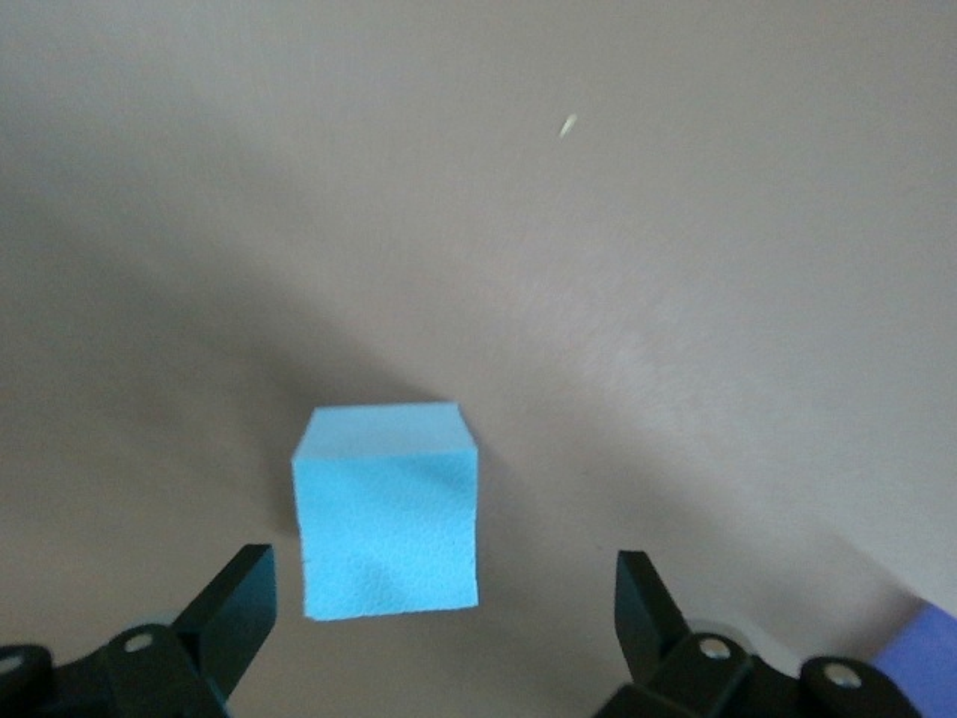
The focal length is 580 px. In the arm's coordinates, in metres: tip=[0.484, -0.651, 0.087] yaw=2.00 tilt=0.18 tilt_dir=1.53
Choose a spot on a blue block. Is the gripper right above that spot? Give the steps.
Blue block: pixel (383, 474)
Where the gripper would land: (438, 540)
Gap right in the image ≈ -0.016 m
Gap up in the image ≈ 0.024 m
Image right, in the arm's axes = (cos(yaw), sin(yaw)) = (cos(2.00), sin(2.00)) = (-0.416, 0.909)
Image up, in the arm's axes = (-sin(yaw), cos(yaw)) = (-0.909, -0.416)
Move = gap right · image right + gap up · image up = -0.016 · (-0.416, 0.909) + 0.024 · (-0.909, -0.416) = (-0.015, -0.025) m
Target = tip + move = (0.484, -0.651) + (-0.015, -0.025) = (0.469, -0.676) m
Distance to move = √((-0.015)² + (-0.025)²) = 0.029 m
Lined up (within 0.02 m)? 0.029 ≥ 0.02, so no
